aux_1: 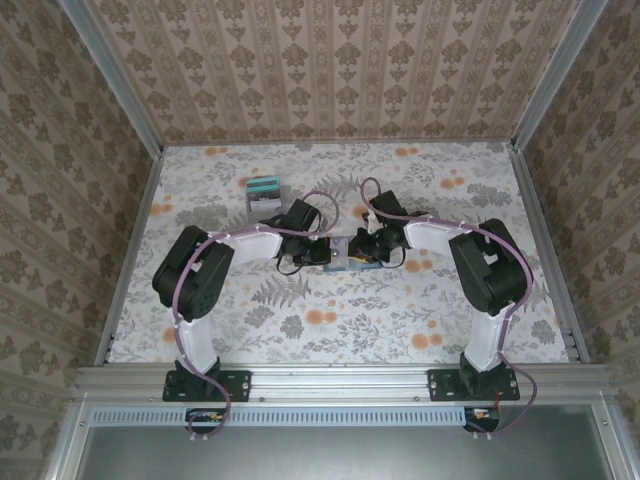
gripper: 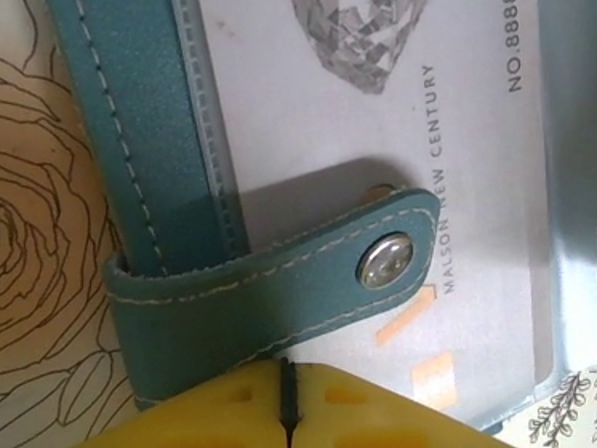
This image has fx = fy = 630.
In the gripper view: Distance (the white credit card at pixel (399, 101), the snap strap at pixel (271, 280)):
3cm.
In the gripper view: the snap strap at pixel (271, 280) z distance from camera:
8cm.
